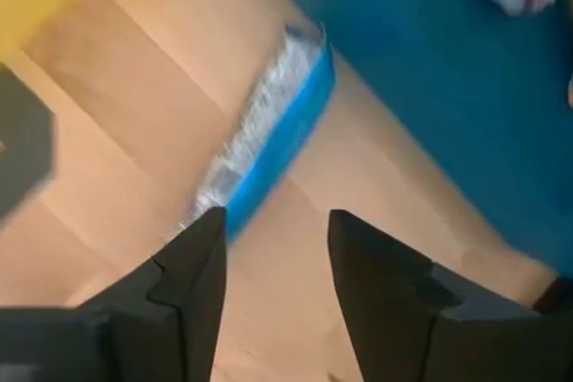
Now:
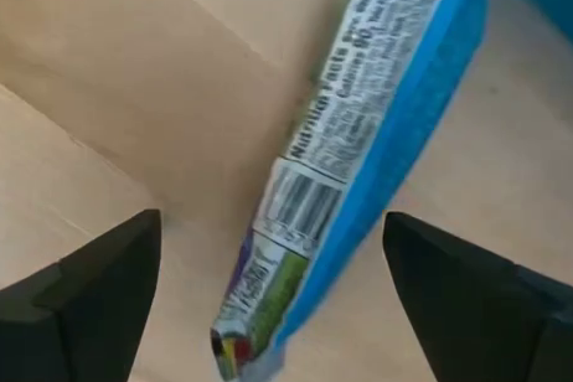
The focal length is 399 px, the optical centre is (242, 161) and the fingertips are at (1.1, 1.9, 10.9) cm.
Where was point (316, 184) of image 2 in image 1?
[235, 172]
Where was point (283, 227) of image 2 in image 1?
[212, 190]
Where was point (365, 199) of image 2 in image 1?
[256, 182]
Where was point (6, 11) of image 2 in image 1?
[86, 65]
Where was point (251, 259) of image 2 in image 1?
[196, 204]
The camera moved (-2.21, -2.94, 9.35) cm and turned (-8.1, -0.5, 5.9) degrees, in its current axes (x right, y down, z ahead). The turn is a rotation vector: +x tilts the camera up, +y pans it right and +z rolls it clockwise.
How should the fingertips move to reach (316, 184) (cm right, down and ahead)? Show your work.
Match in image 1: (235, 172)
Lens distortion: small
Corrected for the turn = (235, 172) rotated by (8.1, 0.5, -5.9) degrees = (237, 116)
Shift in x = 237 - 316 = -79 px
Pixels from centre = 237 - 242 = -5 px
Depth = (focal length * move right - pixels from centre * move ahead) / shift = (399 * (-2.21) - (-5) * 9.35) / (-79) = (-881.79 - (-46.75)) / (-79) = -835.04 / (-79) = 10.6 cm
Right of the camera = (x - centre x) * depth / focal length = (316 - 242) * 10.6 / 399 = 2.0 cm
Down from the camera = (y - centre y) * depth / focal length = (184 - 161) * 10.6 / 399 = 0.6 cm
Offset = (right, down, depth) - fingertips = (2.0, 0.6, 10.6) - (1.1, 1.9, 10.9) = (0.9, -1.3, -0.3) cm
Between the fingers? maybe
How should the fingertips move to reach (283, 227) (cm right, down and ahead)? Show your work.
Match in image 1: (212, 190)
Lens distortion: small
Corrected for the turn = (212, 190) rotated by (8.1, 0.5, -5.9) degrees = (216, 136)
Shift in y = 136 - 227 = -91 px
Pixels from centre = 136 - 161 = -25 px
Depth = (focal length * move down - pixels from centre * move ahead) / shift = (399 * (-2.94) - (-25) * 9.35) / (-91) = (-1173.06 - (-233.75)) / (-91) = -939.31 / (-91) = 10.3 cm
Right of the camera = (x - centre x) * depth / focal length = (283 - 242) * 10.3 / 399 = 1.1 cm
Down from the camera = (y - centre y) * depth / focal length = (227 - 161) * 10.3 / 399 = 1.7 cm
Offset = (right, down, depth) - fingertips = (1.1, 1.7, 10.3) - (1.1, 1.9, 10.9) = (0.0, -0.2, -0.6) cm
Between the fingers? yes
